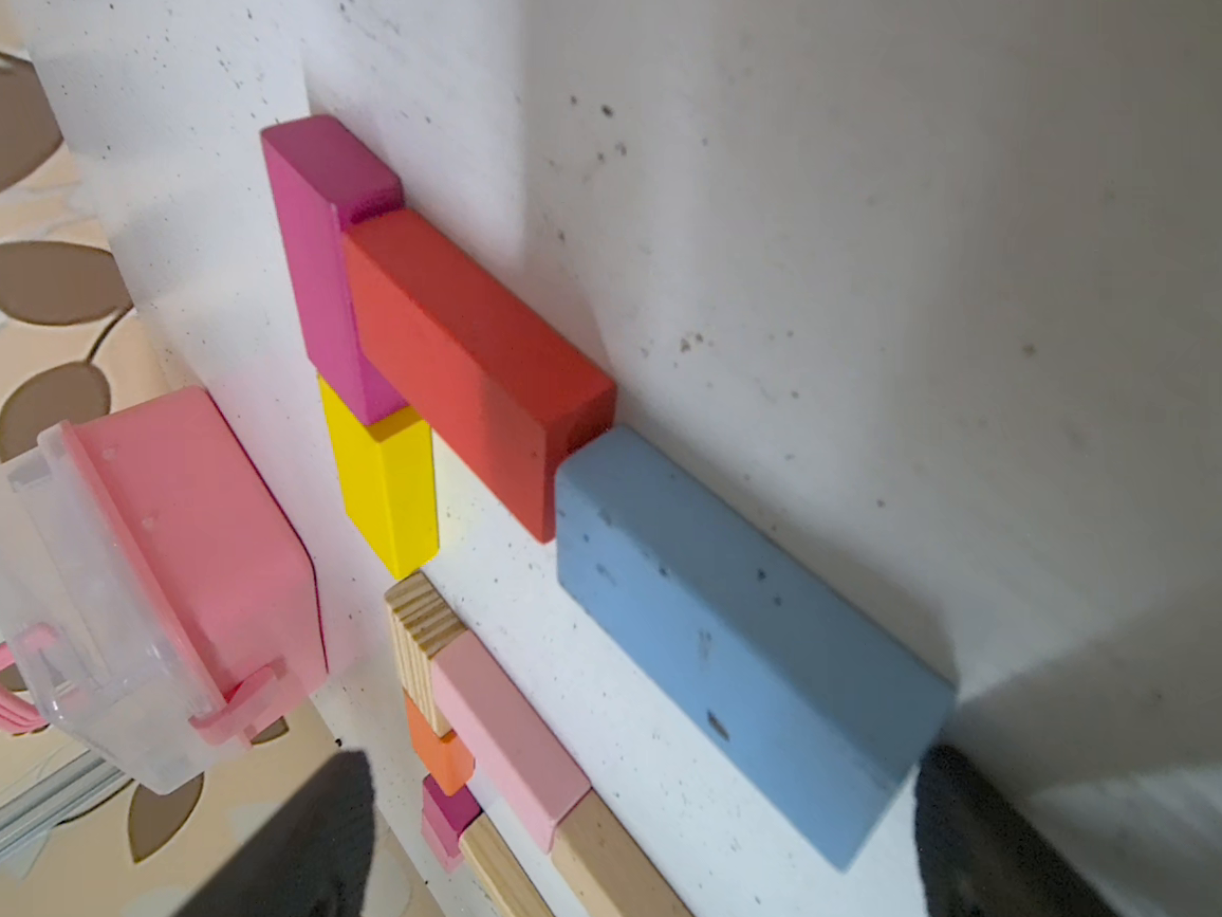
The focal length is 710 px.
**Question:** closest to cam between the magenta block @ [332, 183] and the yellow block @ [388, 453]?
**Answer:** the magenta block

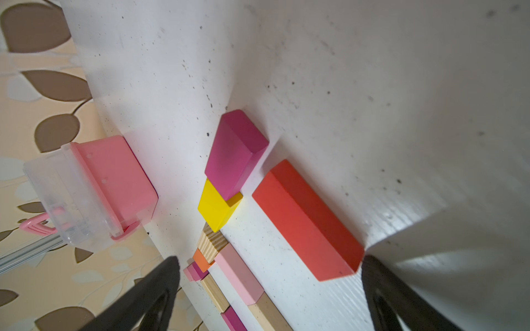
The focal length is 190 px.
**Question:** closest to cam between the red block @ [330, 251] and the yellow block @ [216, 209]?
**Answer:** the red block

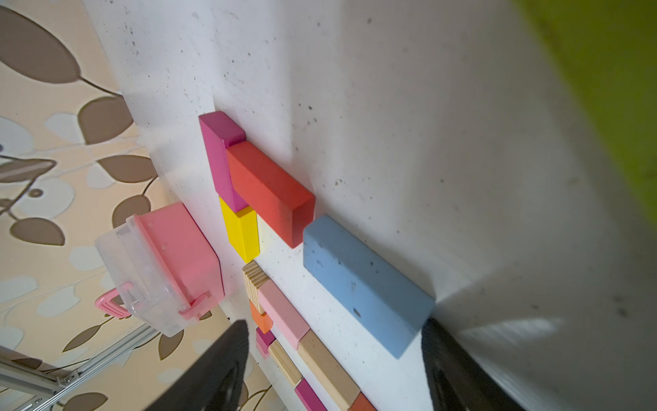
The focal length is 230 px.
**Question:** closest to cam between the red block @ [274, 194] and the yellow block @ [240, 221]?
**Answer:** the red block

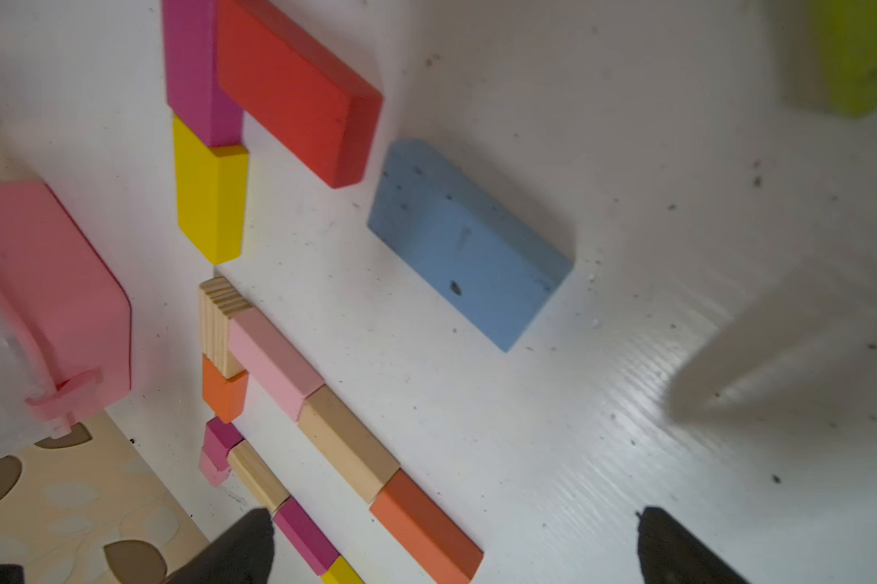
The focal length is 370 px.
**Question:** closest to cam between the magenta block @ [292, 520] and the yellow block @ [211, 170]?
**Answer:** the yellow block

